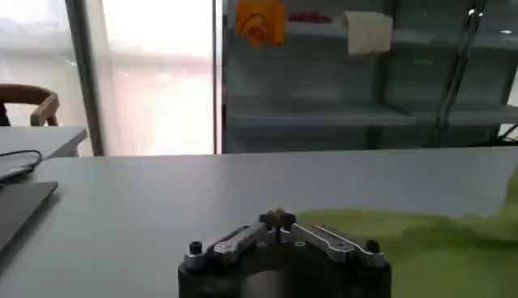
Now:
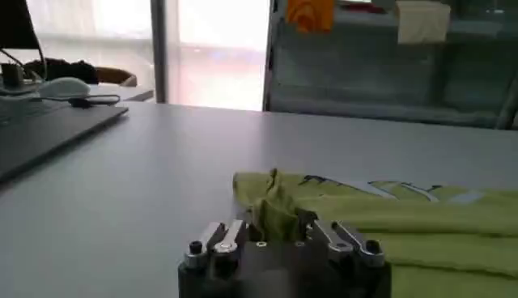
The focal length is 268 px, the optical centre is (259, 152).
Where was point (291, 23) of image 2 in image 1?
[242, 35]
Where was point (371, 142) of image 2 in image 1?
[364, 195]
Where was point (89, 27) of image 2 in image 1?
out of view
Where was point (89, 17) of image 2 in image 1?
out of view
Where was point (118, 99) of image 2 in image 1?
[39, 157]
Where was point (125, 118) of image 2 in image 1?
[56, 200]
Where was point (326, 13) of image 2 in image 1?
[277, 24]
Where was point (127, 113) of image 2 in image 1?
[56, 191]
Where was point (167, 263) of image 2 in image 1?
out of view
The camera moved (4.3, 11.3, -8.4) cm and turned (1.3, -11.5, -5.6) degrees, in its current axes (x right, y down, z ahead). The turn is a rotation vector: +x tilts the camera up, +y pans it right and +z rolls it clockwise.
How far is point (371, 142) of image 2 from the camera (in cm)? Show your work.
Same point in image 1: (364, 195)
Lens distortion: small
Without the rotation = (364, 195) rotated by (-1.3, 11.5, 5.6) degrees = (427, 220)
Parallax in y = 220 - 142 = 78 px
Pixels from centre = 220 - 152 = 68 px
Depth = (focal length * move down - pixels from centre * move ahead) / parallax = (268 * 11.3 - 68 * (-8.4)) / 78 = (3028.4 - (-571.2)) / 78 = 3599.6 / 78 = 46.1 cm
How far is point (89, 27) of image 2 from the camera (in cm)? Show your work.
Same point in image 1: out of view, so can't triangulate
Depth: about 165.9 cm
